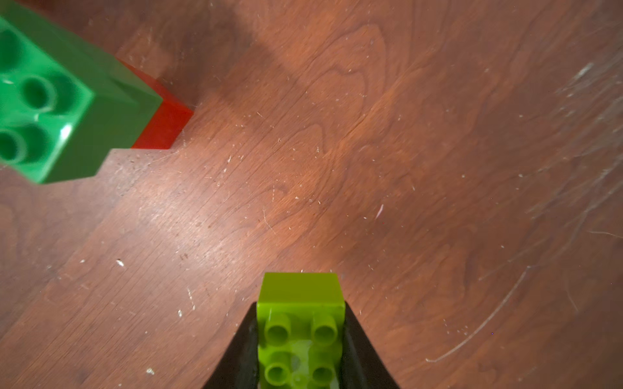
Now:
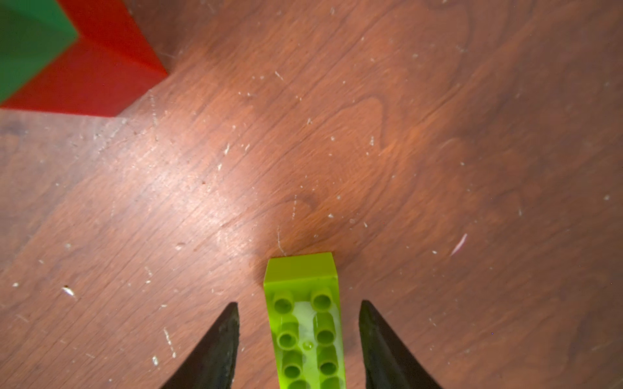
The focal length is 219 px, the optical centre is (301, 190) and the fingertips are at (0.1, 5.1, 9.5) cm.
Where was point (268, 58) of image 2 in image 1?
[253, 105]
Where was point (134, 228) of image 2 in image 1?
[168, 214]
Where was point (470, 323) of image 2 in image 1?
[396, 266]
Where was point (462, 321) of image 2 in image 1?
[390, 265]
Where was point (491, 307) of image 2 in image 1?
[407, 254]
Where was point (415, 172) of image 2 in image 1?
[346, 167]
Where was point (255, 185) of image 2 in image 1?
[248, 181]
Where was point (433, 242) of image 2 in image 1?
[363, 211]
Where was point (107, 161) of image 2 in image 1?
[153, 170]
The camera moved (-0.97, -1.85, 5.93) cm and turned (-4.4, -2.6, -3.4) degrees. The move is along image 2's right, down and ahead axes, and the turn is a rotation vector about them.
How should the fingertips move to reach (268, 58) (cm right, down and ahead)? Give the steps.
Match in image 1: (253, 105)
Lens distortion: small
Corrected for the turn = (253, 105) rotated by (4.4, 2.6, 3.4) degrees = (268, 83)
Disparity in y = 83 - 58 = 25 px
Pixels from centre = 83 - 190 = -107 px
Depth = (focal length * move down - pixels from centre * move ahead) / disparity = (219 * (-1.85) - (-107) * 5.93) / 25 = (-405.15 - (-634.51)) / 25 = 229.36 / 25 = 9.2 cm
Right of the camera ≈ -1.3 cm
Down from the camera ≈ -5.2 cm
Offset = (right, down, depth) - fingertips = (-1.3, -5.2, 9.2) - (0.1, 5.1, 9.5) = (-1.4, -10.3, -0.3) cm
Is that point where the fingertips would close? no
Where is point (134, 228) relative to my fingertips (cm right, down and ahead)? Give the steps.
Match in image 1: (168, 214)
Lens distortion: small
Corrected for the turn = (168, 214) rotated by (4.4, 2.6, 3.4) degrees = (181, 189)
Disparity in x = 181 - 134 = 47 px
Pixels from centre = 181 - 301 = -120 px
Depth = (focal length * move right - pixels from centre * move ahead) / disparity = (219 * (-0.97) - (-120) * 5.93) / 47 = (-212.43 - (-711.6)) / 47 = 499.17 / 47 = 10.6 cm
Right of the camera = (x - centre x) * depth / focal length = (134 - 301) * 10.6 / 219 = -8.1 cm
Down from the camera = (y - centre y) * depth / focal length = (228 - 190) * 10.6 / 219 = 1.8 cm
Offset = (right, down, depth) - fingertips = (-8.1, 1.8, 10.6) - (0.1, 5.1, 9.5) = (-8.2, -3.3, 1.1) cm
Is that point where the fingertips would close? no
